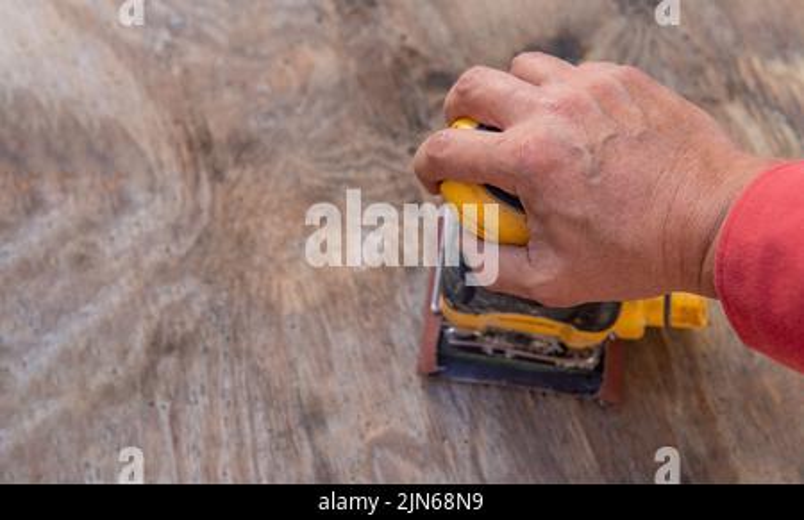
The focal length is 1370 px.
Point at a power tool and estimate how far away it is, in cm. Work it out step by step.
Location: (527, 324)
Opposite edges: (435, 270), (699, 327)
Size in pixels = sqrt((699 - 435)^2 + (327 - 270)^2) = 270 px
Physical size: about 14.5 cm
Distance = focal length * physical size / size in pixels = 1370 * 14.5 / 270 = 73.6 cm
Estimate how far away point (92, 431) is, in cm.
72.8
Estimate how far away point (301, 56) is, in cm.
81.6
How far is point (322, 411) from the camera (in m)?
0.74
